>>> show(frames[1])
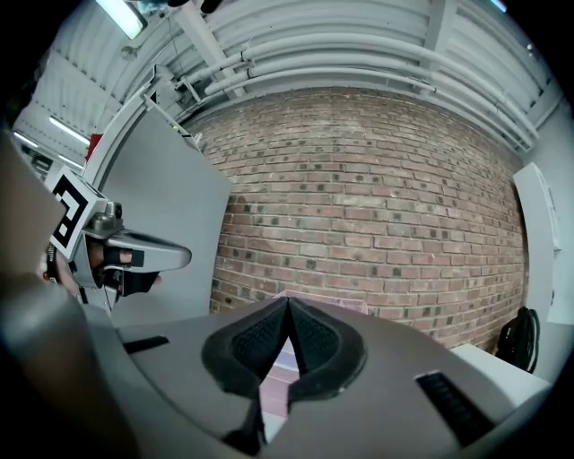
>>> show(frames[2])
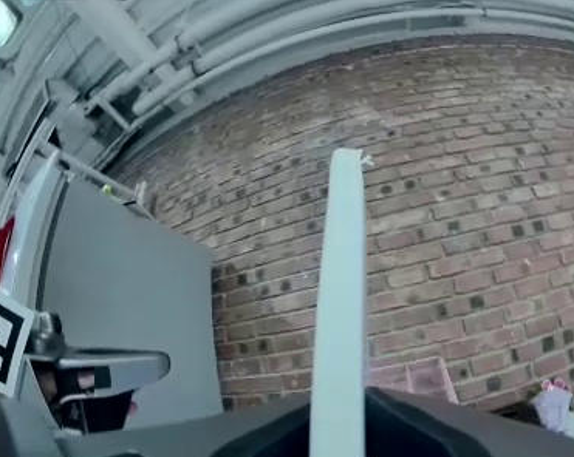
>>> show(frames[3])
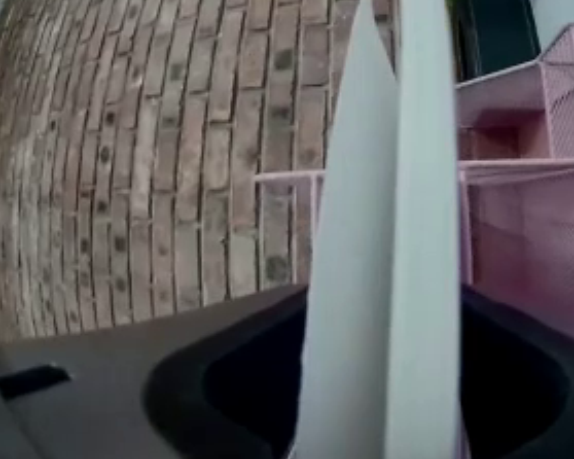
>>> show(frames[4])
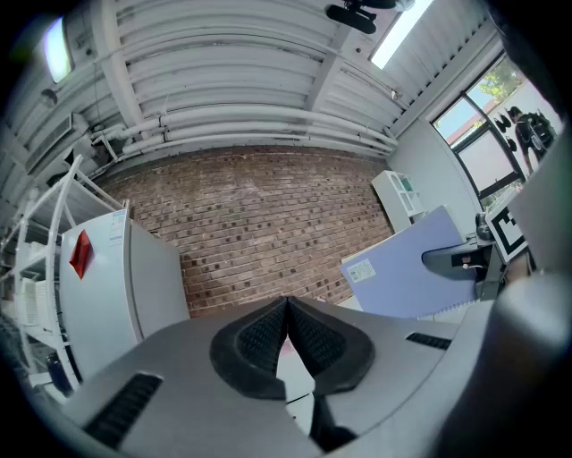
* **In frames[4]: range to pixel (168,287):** 22 inches
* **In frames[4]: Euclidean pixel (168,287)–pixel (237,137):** 55 inches
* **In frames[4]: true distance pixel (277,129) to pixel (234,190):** 31 inches
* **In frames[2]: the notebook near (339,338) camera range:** 3 inches
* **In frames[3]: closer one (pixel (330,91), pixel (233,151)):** pixel (330,91)
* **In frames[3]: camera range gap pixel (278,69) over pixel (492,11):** 10 inches
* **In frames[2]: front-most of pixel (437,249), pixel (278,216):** pixel (437,249)
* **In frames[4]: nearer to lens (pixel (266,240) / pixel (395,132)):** pixel (266,240)
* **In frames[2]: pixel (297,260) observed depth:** 30 inches
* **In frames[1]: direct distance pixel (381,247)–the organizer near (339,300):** 11 inches
